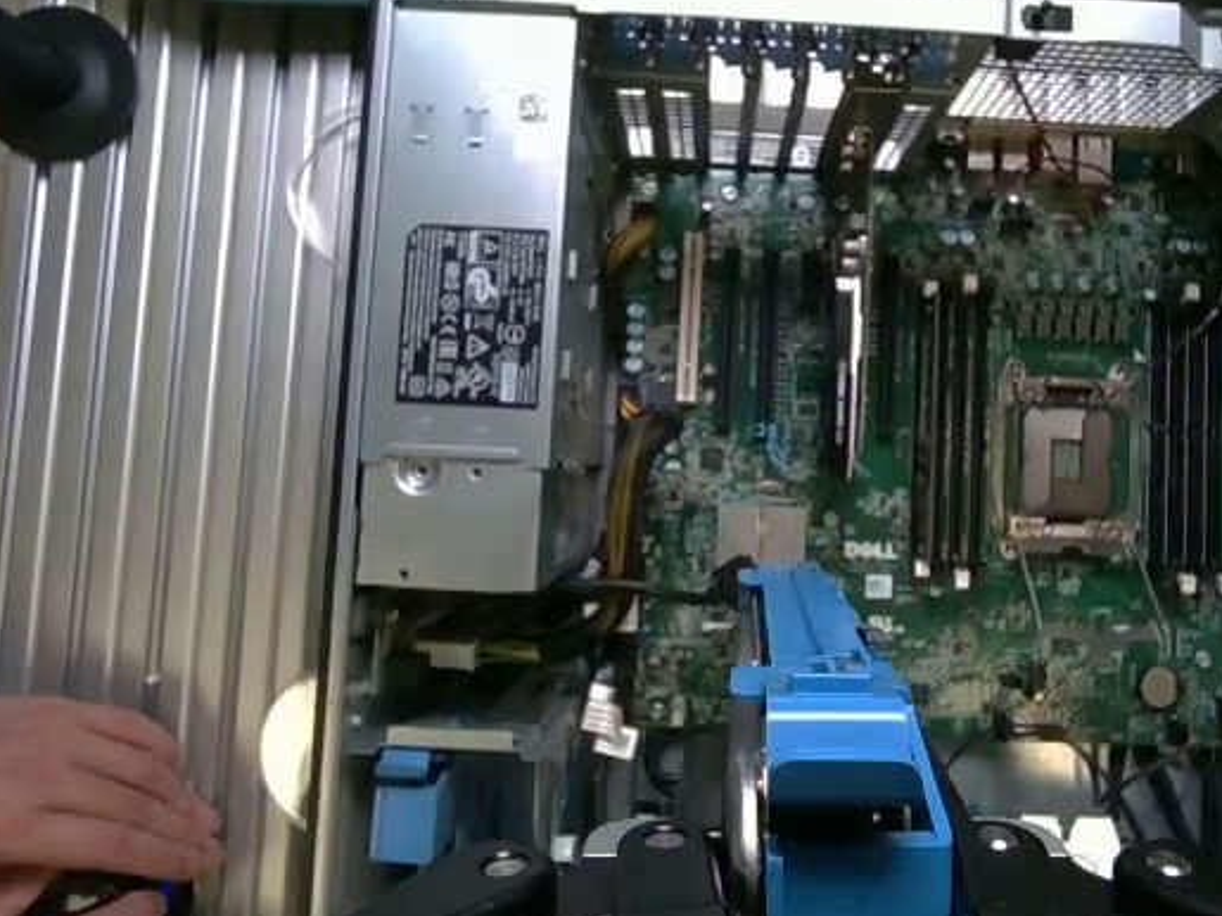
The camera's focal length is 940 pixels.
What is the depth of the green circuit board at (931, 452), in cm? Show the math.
Real span ~ 28.6 cm
Edge pixels: (924, 182), (940, 735)
Span in the image = sqrt((940 - 924)**2 + (735 - 182)**2) = 553 px
Depth = focal length * real span / span in the image = 940 * 28.6 / 553 = 48.6 cm
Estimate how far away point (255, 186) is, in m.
0.505
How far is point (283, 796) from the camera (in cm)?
48.1
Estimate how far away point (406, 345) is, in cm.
32.9
